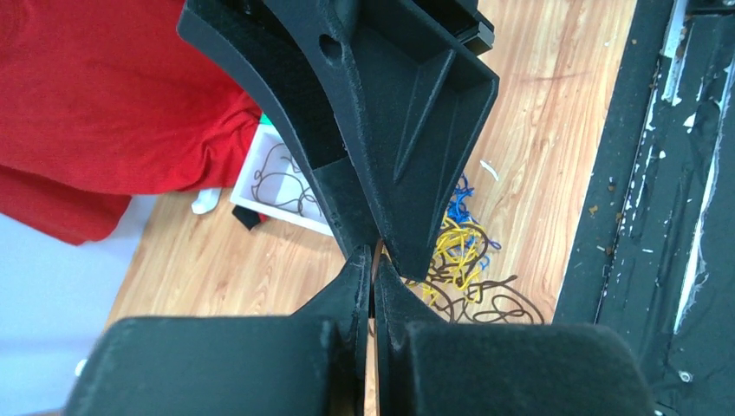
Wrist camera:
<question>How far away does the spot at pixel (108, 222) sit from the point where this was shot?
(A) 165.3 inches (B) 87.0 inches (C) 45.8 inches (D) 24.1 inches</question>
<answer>(D)</answer>
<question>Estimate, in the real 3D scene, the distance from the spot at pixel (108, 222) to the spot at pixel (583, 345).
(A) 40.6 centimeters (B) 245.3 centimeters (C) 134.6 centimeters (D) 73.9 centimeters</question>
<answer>(D)</answer>
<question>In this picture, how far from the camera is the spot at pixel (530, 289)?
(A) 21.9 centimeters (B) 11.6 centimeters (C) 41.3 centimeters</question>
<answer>(C)</answer>
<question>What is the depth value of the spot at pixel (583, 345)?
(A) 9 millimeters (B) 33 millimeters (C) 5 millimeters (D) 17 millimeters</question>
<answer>(B)</answer>
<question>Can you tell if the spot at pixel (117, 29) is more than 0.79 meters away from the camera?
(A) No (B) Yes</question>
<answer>(A)</answer>
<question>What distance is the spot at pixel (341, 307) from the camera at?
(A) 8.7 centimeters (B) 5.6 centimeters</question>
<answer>(A)</answer>
